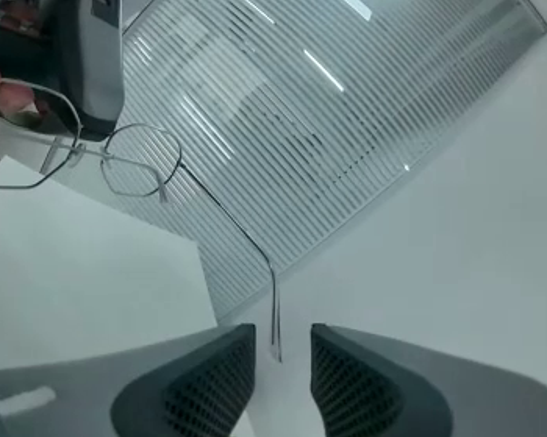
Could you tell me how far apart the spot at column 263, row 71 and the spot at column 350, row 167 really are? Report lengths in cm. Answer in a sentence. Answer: The distance is about 37.3 cm.
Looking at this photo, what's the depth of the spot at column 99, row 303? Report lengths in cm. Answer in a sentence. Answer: That's 37.4 cm.
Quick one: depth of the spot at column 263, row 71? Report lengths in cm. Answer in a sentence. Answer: The spot at column 263, row 71 sits about 59.8 cm away.
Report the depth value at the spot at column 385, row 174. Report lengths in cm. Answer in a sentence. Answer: Its depth is about 63.1 cm.
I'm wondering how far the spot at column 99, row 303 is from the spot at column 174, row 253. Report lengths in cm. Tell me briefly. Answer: Roughly 24.4 cm.
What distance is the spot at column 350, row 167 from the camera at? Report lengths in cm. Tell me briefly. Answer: Maybe 64.0 cm.
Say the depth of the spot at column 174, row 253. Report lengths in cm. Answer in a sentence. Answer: The spot at column 174, row 253 sits about 60.2 cm away.
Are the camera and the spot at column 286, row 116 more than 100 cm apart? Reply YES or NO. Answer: NO
